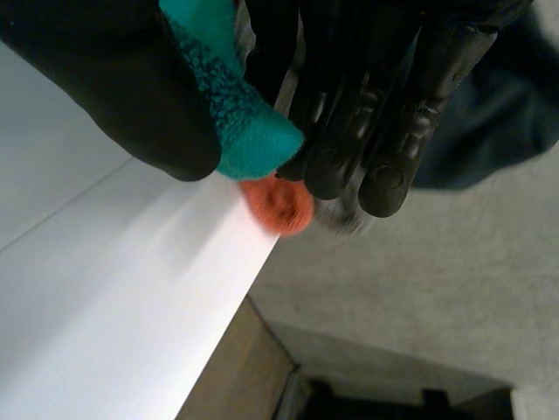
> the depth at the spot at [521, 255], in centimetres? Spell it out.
seventy-five centimetres
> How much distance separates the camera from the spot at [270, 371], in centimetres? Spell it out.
one hundred twenty-five centimetres
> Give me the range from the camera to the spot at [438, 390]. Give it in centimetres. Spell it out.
one hundred fifteen centimetres
